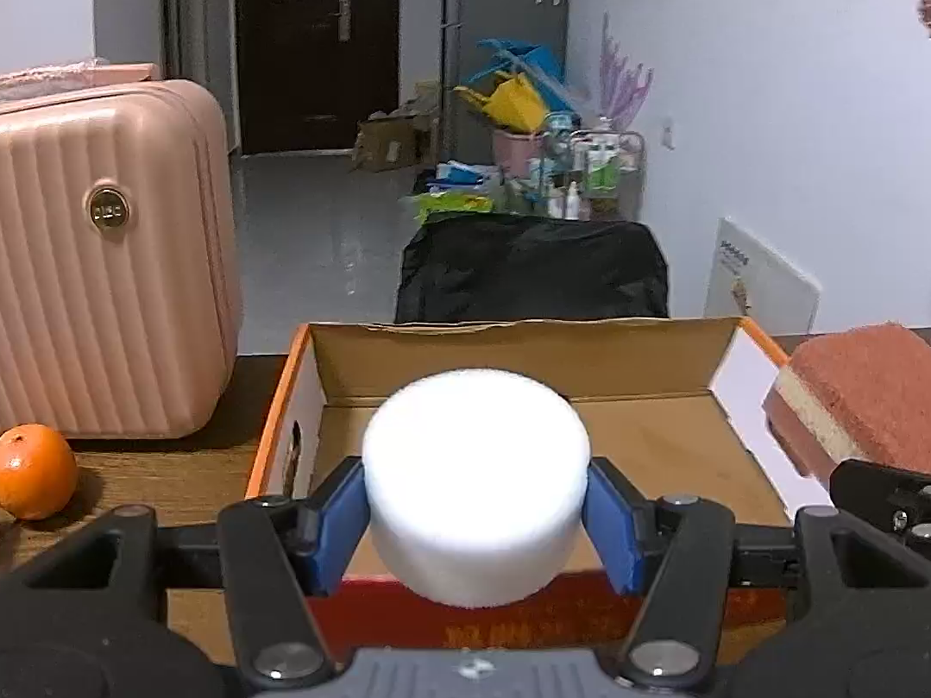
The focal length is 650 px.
**Question:** Suppose the pink suitcase seen at (34, 264) gets nudged to the left in the picture; would it end up more centred?
**Answer:** no

**Question:** If this photo were rotated 90 degrees counterclockwise, would the pink suitcase seen at (34, 264) end up nearer the bottom or top?
**Answer:** bottom

**Question:** Suppose the lens faces south horizontally: is the cardboard box seen at (656, 342) more to the west or east of the image centre?
**Answer:** west

